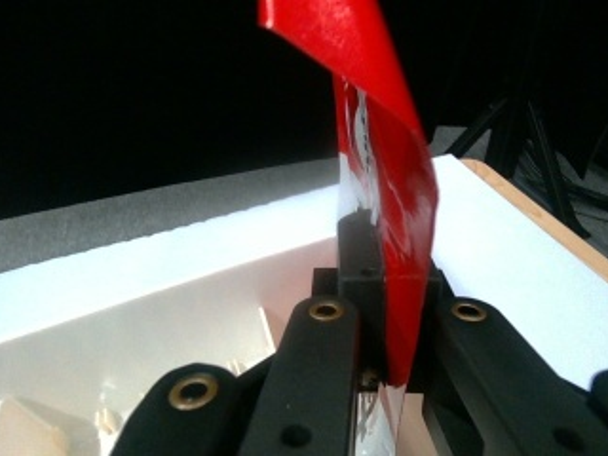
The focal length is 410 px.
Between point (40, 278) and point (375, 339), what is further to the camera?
point (40, 278)

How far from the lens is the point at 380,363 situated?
8.2 cm

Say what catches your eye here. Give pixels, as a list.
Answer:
- red film [386, 190]

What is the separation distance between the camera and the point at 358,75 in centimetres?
5.5

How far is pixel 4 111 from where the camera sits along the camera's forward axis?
3.757ft

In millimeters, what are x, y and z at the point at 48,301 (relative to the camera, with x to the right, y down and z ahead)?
(-195, 56, 328)

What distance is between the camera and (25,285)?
342 millimetres

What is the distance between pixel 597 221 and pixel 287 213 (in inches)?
49.46

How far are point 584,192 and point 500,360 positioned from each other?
4.808 ft

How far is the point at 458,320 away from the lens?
0.07 m

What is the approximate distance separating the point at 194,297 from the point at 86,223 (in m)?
1.36

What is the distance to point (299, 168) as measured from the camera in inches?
60.39

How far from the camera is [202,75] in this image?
3.940ft

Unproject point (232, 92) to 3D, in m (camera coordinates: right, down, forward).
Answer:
(-0.211, -0.407, 1.250)

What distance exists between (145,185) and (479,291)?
4.227 feet

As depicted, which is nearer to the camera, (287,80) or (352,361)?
(352,361)

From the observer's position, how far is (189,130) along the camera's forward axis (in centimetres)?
130.1

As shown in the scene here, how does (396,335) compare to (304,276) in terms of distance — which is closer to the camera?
(396,335)
